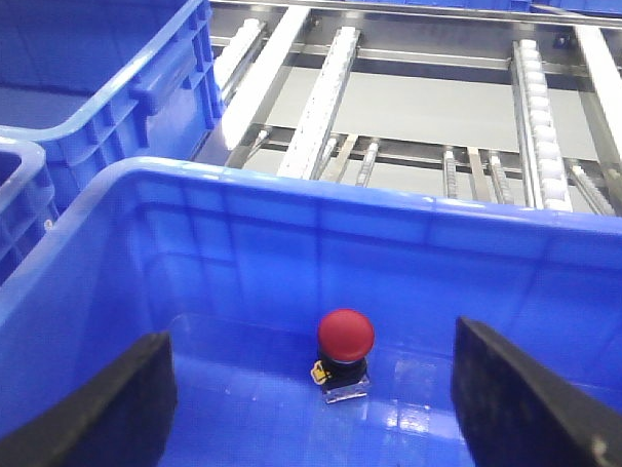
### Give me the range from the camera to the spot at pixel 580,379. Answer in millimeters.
Approximately 378 mm.

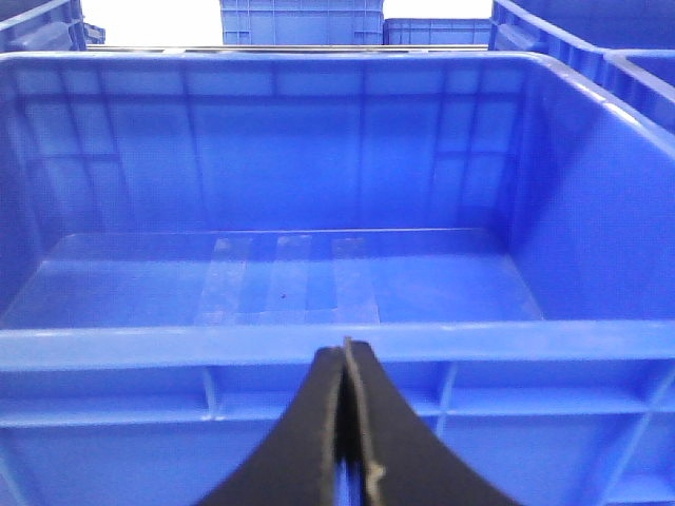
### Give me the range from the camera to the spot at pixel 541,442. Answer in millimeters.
Approximately 177 mm.

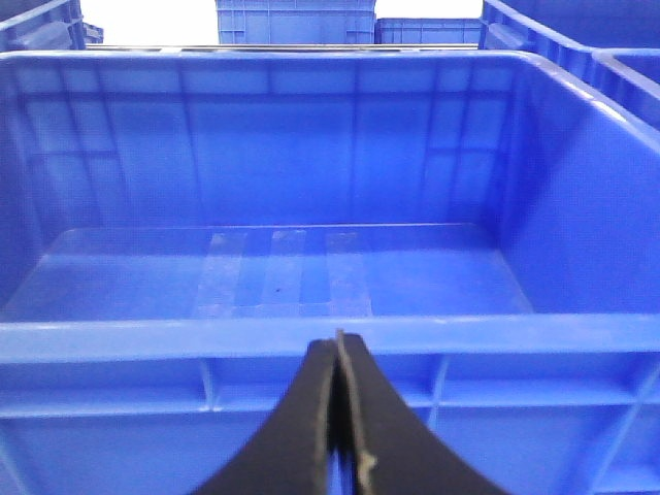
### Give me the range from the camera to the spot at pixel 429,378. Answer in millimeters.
Approximately 158 mm.

